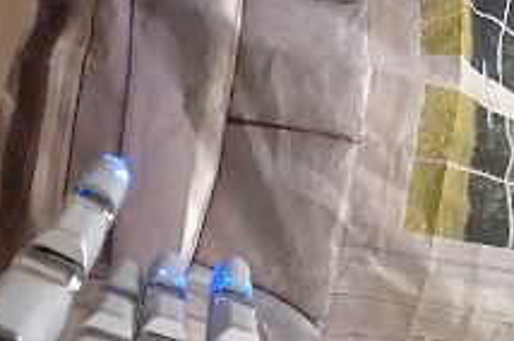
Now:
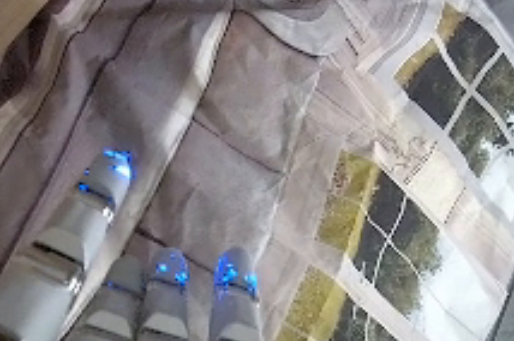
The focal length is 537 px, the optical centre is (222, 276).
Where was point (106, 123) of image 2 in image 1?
[161, 21]
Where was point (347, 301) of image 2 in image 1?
[478, 110]
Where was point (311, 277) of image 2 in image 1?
[431, 96]
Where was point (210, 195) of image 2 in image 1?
[293, 51]
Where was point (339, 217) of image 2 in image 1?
[442, 20]
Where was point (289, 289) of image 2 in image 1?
[410, 119]
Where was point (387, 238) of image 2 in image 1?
[503, 25]
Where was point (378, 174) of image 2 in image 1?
out of view
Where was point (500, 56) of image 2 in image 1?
out of view
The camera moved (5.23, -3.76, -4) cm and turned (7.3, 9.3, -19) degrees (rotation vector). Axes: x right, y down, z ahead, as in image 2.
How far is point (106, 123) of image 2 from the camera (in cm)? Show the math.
Match in image 1: (161, 21)
Lens distortion: small, but non-square pixels can throw off triangulation
Estimated depth: about 64.4 cm
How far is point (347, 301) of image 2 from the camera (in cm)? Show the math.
Match in image 1: (478, 110)
Lens distortion: small, but non-square pixels can throw off triangulation
Estimated depth: about 69.3 cm
